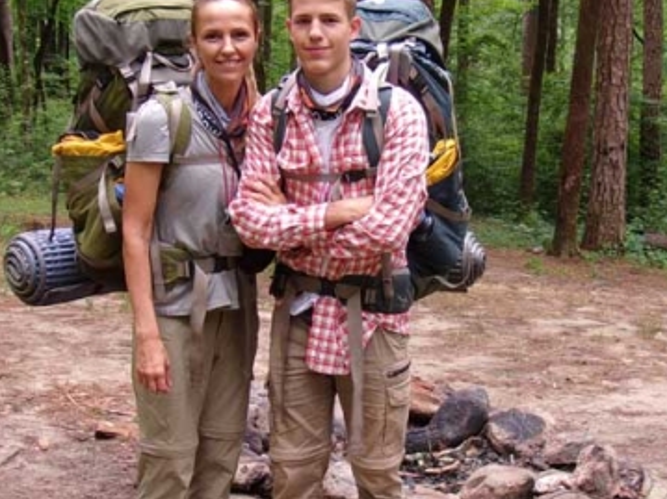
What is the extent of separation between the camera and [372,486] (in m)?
3.48

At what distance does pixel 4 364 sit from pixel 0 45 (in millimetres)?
17741

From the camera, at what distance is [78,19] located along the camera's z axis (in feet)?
11.3

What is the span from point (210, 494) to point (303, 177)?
43.7 inches

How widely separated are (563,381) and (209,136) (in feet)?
15.3

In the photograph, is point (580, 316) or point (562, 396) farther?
point (580, 316)

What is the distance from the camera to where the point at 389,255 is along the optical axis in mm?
3331

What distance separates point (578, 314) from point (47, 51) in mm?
18689

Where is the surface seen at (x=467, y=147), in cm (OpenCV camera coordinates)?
(250, -190, 2023)

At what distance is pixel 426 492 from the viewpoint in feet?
15.2

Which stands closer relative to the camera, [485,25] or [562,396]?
[562,396]

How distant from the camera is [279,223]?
3.21 metres

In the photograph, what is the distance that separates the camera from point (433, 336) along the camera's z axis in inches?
353

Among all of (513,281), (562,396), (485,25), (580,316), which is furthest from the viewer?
(485,25)

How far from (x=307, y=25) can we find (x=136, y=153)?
0.64 m

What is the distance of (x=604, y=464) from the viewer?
189 inches

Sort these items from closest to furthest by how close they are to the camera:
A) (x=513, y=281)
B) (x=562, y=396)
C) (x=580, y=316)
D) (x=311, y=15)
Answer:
(x=311, y=15) < (x=562, y=396) < (x=580, y=316) < (x=513, y=281)

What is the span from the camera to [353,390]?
337 cm

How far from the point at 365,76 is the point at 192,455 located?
1310mm

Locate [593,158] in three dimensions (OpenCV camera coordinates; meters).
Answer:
(3.47, -1.22, 14.35)

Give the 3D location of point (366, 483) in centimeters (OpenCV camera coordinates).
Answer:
(11, 75, 349)

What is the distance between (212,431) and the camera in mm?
3583

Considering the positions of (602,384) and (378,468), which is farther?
(602,384)
